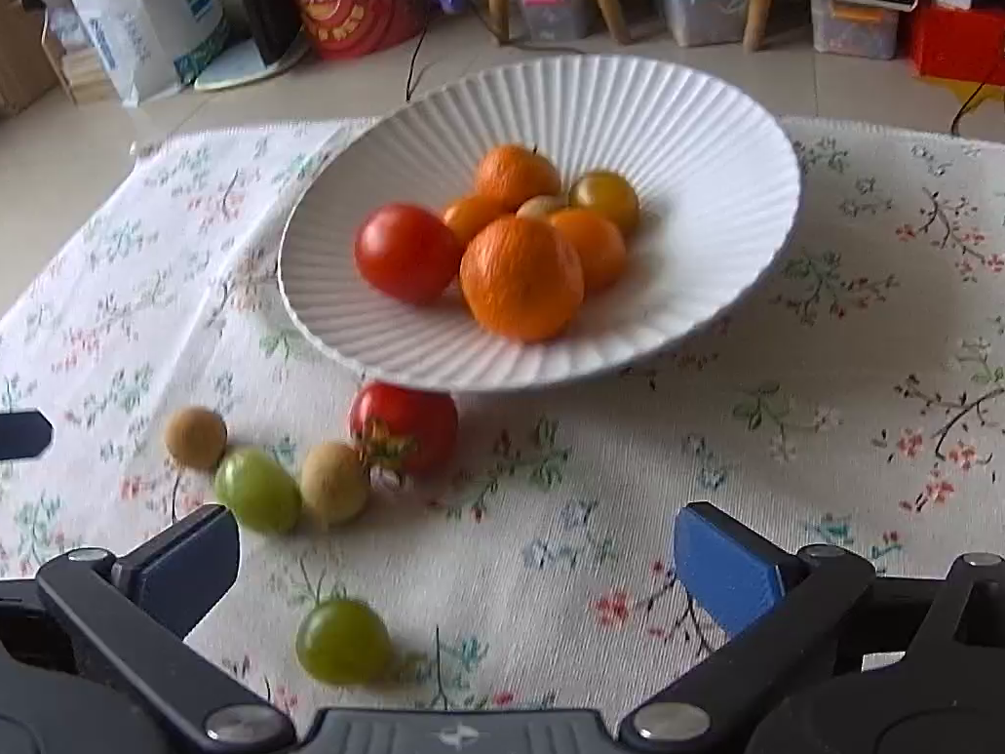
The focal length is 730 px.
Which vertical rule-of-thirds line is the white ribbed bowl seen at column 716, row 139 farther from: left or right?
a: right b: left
b
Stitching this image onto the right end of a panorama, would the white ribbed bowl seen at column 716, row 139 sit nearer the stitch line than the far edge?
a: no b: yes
a
